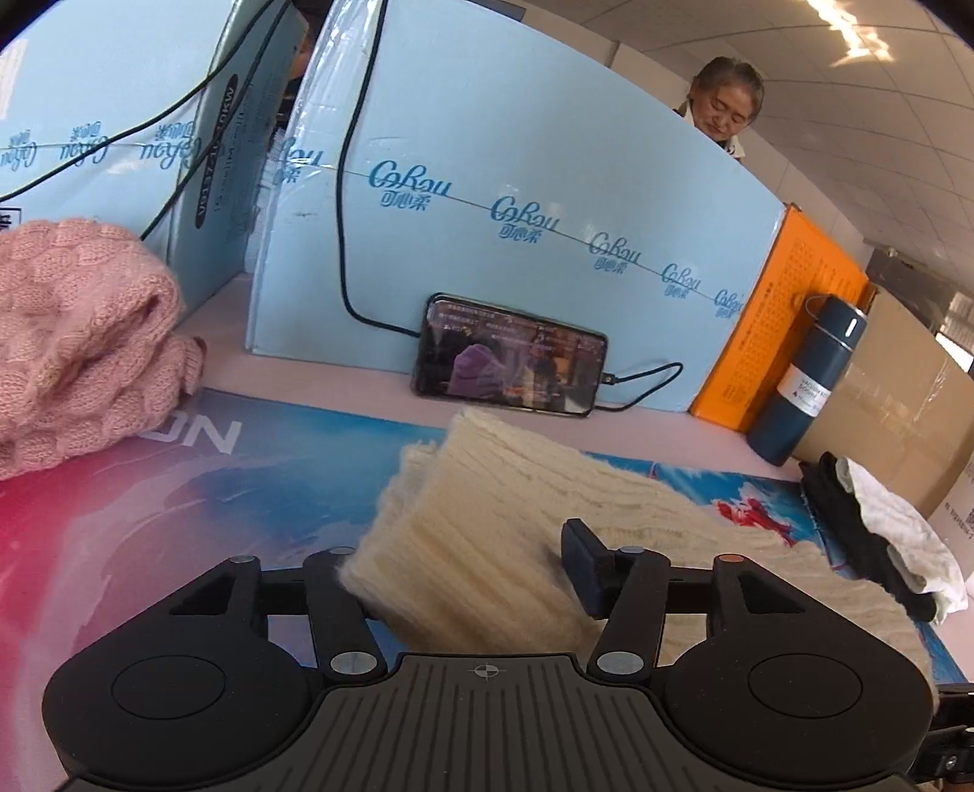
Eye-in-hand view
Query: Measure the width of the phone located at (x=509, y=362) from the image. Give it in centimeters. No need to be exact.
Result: 7 cm
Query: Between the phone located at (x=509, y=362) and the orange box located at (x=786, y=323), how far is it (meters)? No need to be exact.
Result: 0.38 m
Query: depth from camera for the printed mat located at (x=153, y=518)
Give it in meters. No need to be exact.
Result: 0.15 m
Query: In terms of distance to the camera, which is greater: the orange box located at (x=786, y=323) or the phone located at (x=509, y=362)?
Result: the orange box
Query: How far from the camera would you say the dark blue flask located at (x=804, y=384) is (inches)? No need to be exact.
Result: 18 in
